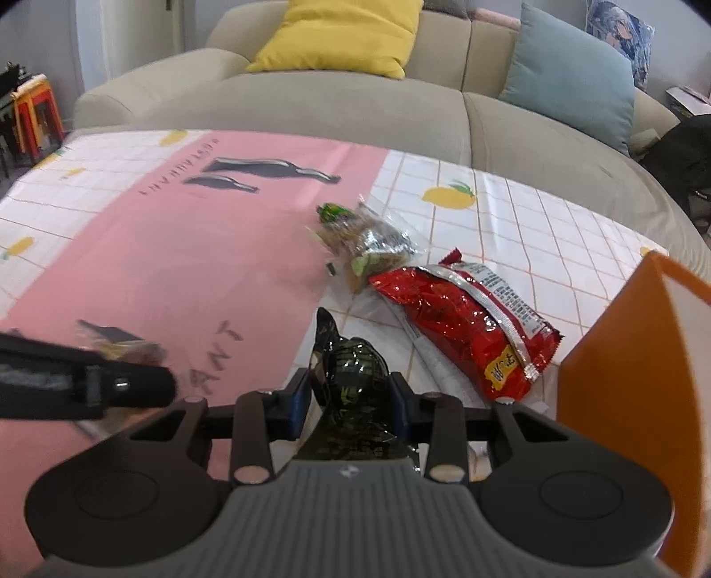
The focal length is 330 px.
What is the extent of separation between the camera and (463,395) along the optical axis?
0.181m

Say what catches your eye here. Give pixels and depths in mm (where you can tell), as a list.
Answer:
- red foil snack bag [467, 324]: 187 mm
- grey sofa [310, 102]: 544 mm
- small green sausage pack [331, 212]: 278 mm
- orange box [635, 378]

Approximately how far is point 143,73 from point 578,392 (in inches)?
44.54

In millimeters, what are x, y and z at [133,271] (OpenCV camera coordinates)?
(-186, -24, 241)

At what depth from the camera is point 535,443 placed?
0.061 m

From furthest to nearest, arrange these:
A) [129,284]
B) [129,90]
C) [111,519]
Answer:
[129,90] → [129,284] → [111,519]

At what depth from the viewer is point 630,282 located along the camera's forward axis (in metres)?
0.140

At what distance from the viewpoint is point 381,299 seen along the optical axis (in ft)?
0.788

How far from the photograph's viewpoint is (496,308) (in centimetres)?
19.4

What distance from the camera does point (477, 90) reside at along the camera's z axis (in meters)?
0.859

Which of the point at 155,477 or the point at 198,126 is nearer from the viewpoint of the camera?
the point at 155,477

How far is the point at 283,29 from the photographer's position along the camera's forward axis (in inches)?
29.60

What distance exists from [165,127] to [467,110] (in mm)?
649

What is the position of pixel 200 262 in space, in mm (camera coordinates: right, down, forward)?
(-123, -31, 253)

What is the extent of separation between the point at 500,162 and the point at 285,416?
1.715 ft

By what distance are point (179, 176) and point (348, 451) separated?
14.78 inches

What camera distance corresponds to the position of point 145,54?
1.689 m

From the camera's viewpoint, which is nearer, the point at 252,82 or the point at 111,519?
the point at 111,519
